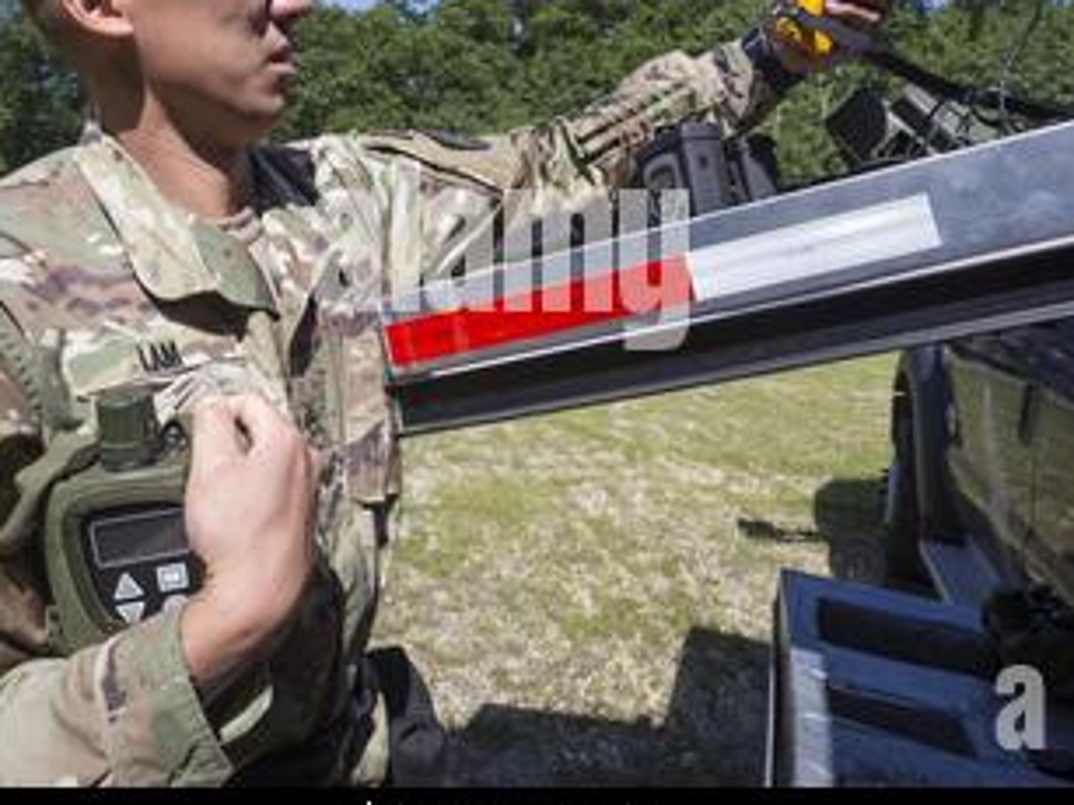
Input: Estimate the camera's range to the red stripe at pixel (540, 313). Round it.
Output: 64 cm.
